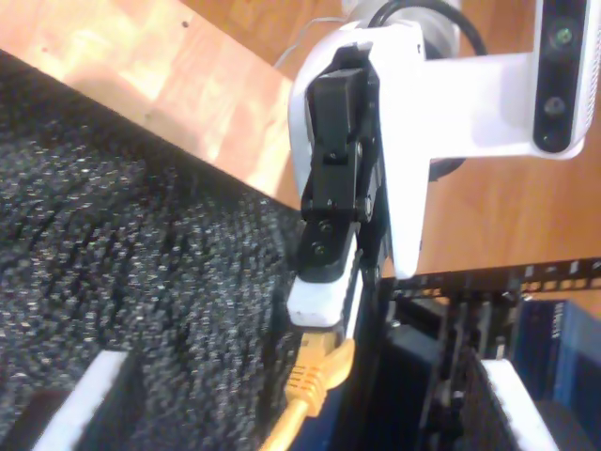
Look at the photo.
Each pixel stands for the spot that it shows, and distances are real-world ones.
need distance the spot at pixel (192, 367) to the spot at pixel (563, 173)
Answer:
About 83.5 inches.
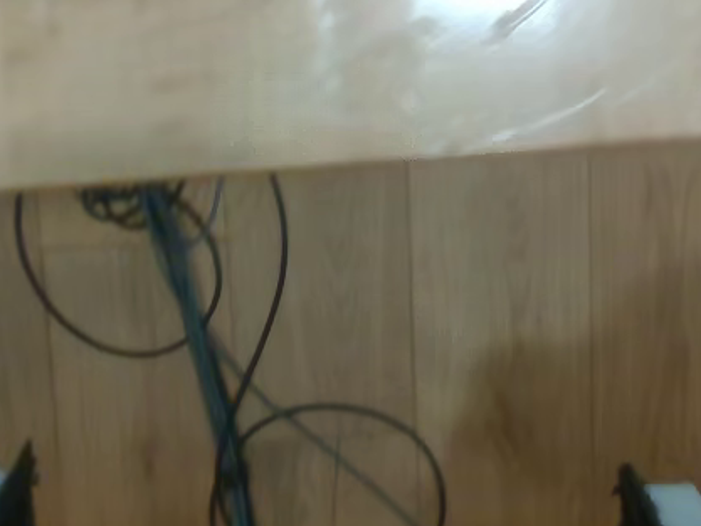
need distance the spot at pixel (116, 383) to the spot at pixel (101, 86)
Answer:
About 15.6 inches.
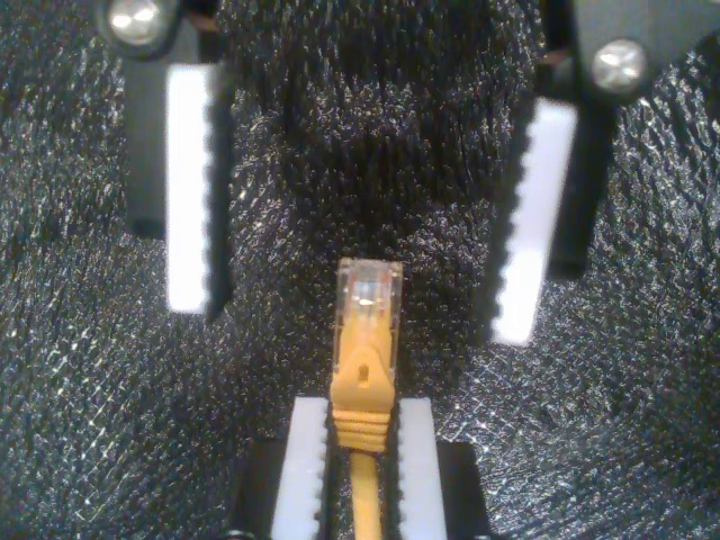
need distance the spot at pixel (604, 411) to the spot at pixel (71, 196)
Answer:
About 13.0 inches.
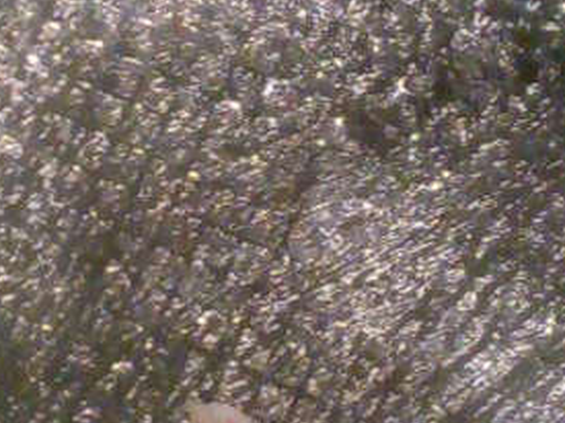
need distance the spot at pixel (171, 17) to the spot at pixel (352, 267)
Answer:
About 2.8 inches.
